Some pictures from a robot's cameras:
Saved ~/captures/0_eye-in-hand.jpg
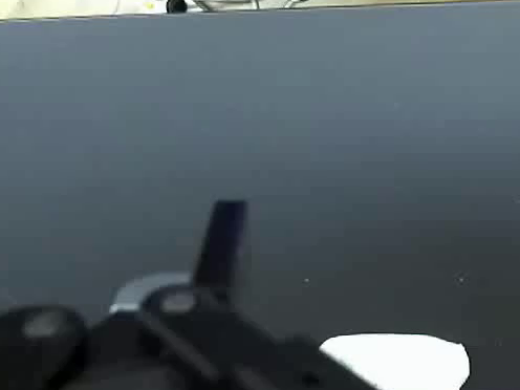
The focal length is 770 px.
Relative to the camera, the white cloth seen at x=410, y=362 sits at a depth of 602 millimetres.
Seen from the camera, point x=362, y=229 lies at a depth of 596 millimetres.
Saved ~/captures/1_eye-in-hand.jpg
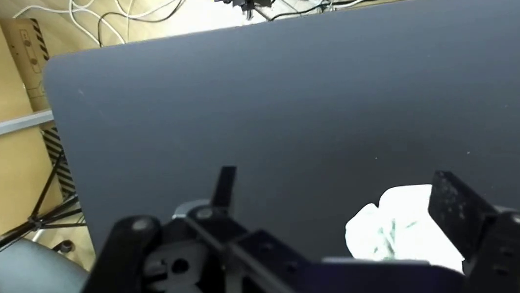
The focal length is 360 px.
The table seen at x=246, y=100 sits 559 millimetres from the camera.
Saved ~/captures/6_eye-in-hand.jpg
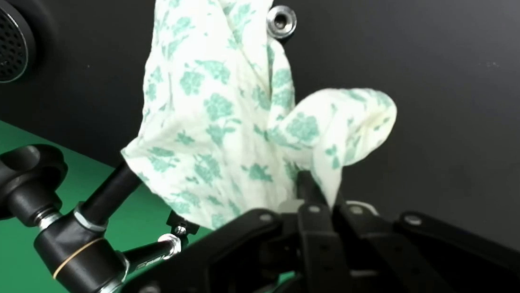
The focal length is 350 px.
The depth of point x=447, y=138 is 423 millimetres.
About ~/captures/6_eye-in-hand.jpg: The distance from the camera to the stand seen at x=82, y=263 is 241 millimetres.
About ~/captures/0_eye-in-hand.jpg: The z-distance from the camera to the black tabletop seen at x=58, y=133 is 639 millimetres.
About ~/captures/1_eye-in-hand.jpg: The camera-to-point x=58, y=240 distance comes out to 2114 millimetres.
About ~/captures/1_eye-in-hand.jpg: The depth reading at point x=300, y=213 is 591 millimetres.
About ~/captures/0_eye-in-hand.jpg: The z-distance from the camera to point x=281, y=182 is 603 millimetres.
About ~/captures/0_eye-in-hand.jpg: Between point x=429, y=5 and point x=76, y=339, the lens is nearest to point x=76, y=339.
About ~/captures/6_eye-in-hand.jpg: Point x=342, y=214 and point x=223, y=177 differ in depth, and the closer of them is point x=342, y=214.
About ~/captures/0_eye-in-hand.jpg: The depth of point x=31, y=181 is 655 millimetres.
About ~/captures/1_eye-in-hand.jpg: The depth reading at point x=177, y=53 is 570 millimetres.
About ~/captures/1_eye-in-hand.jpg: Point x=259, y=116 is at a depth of 561 millimetres.
